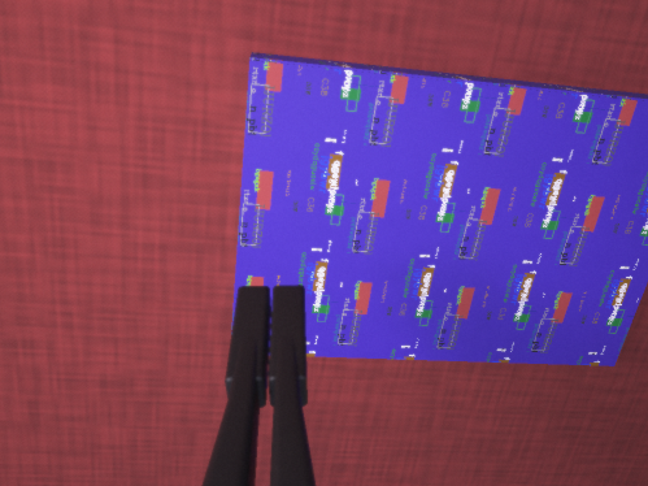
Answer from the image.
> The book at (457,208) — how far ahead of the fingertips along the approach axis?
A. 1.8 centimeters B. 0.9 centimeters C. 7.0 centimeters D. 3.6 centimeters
C. 7.0 centimeters
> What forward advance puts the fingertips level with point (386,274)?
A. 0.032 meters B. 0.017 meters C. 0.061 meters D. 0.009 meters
C. 0.061 meters
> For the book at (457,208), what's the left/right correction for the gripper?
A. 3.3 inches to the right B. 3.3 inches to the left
A. 3.3 inches to the right
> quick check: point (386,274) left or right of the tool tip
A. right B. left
A. right
